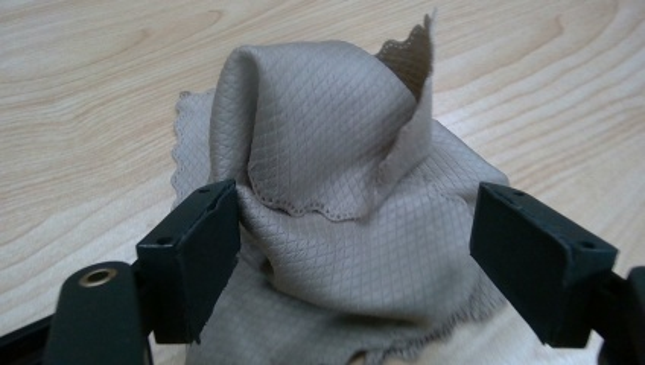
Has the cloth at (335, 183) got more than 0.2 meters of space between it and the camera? nope
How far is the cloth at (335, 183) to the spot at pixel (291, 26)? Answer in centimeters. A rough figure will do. around 12 centimeters
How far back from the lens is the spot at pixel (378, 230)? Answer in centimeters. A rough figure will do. around 11 centimeters
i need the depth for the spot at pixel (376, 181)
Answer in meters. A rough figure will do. around 0.11 meters
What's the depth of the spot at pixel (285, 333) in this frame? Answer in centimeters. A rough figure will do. around 10 centimeters
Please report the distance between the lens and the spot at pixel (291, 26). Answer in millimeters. around 191 millimeters
